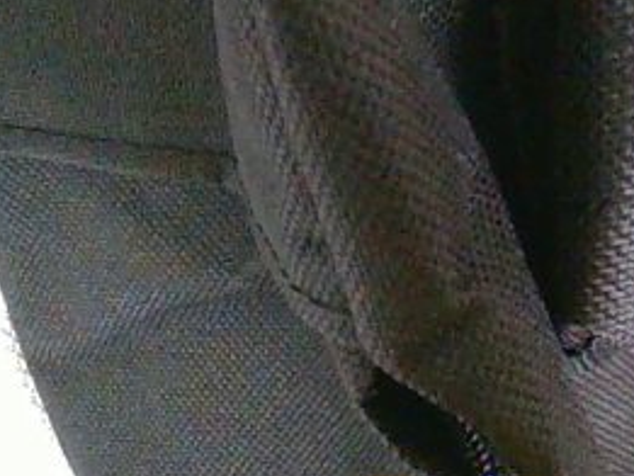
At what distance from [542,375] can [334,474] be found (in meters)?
0.050

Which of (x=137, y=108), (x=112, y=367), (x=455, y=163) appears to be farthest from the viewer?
(x=112, y=367)

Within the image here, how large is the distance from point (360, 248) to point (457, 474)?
0.026 m

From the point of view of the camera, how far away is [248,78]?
0.078 m

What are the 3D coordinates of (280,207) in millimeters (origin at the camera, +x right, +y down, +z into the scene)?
(-3, -3, 84)

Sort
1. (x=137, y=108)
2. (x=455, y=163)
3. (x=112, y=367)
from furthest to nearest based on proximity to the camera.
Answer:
(x=112, y=367), (x=137, y=108), (x=455, y=163)

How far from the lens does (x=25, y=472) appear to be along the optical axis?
0.608 ft

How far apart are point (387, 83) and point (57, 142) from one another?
0.069 metres

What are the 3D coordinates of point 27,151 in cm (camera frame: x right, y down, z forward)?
(-3.9, -1.2, 13.6)

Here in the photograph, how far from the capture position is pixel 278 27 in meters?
0.073

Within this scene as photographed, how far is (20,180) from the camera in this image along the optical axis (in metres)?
0.143

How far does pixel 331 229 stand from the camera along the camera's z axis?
0.080 meters

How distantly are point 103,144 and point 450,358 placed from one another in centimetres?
6.3

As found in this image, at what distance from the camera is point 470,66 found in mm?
86

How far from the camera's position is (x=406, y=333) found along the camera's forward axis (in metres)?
0.082

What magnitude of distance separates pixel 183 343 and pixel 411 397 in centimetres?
5.4

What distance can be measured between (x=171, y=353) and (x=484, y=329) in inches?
2.65

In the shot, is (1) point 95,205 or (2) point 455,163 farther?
(1) point 95,205

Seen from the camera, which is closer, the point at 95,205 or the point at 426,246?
the point at 426,246

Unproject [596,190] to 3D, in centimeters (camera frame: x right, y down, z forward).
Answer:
(2.6, -0.4, 8.7)

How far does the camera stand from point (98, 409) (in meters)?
0.159

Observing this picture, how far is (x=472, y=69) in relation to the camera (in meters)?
0.086

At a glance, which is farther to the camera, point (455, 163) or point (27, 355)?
point (27, 355)
